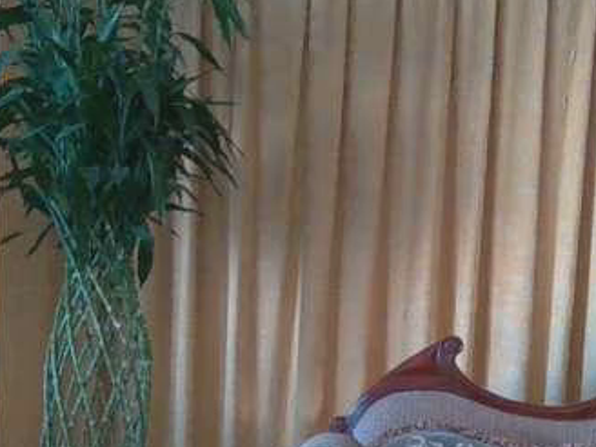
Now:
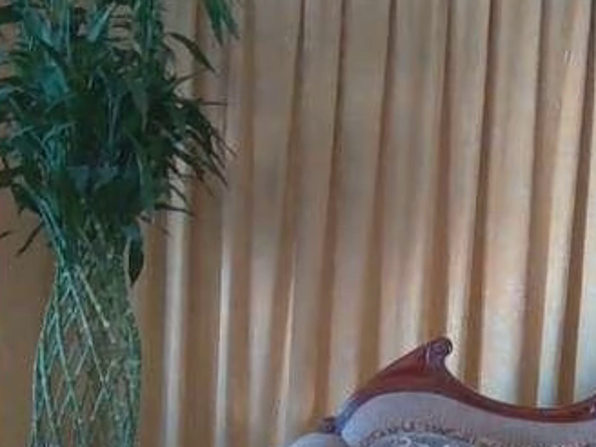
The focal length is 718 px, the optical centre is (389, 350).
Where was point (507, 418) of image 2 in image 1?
[519, 417]
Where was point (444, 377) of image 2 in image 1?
[455, 375]
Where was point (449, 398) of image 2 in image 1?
[460, 397]
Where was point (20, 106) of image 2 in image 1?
[31, 107]
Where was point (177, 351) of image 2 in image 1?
[184, 351]
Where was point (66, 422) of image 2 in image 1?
[77, 423]
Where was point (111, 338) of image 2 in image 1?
[122, 339]
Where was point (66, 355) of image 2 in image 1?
[77, 356]
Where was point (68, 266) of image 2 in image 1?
[78, 267]
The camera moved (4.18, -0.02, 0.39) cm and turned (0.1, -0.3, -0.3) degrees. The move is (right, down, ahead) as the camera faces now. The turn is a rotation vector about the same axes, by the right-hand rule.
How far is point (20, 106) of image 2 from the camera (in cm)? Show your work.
In image 1: (31, 107)
Lens distortion: small
With the camera's turn undone = (31, 107) rotated by (-0.1, 0.3, 0.3) degrees = (37, 107)
Shift in x = 37 − 20 = 17 px
Pixels from centre = 37 − 389 = -352 px
Depth = (focal length × move right − pixels from centre × move ahead) ÷ shift = (718 × 4.18 − (-352) × 0.39) ÷ 17 = (3001.24 − (-137.28)) ÷ 17 = 3138.52 ÷ 17 = 184.6 cm
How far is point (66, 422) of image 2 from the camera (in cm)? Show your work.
In image 1: (77, 423)
Lens distortion: small
With the camera's turn undone = (77, 423) rotated by (-0.1, 0.3, 0.3) degrees = (81, 422)
Shift in x = 81 − 66 = 15 px
Pixels from centre = 81 − 389 = -308 px
Depth = (focal length × move right − pixels from centre × move ahead) ÷ shift = (718 × 4.18 − (-308) × 0.39) ÷ 15 = (3001.24 − (-120.12)) ÷ 15 = 3121.36 ÷ 15 = 208.1 cm
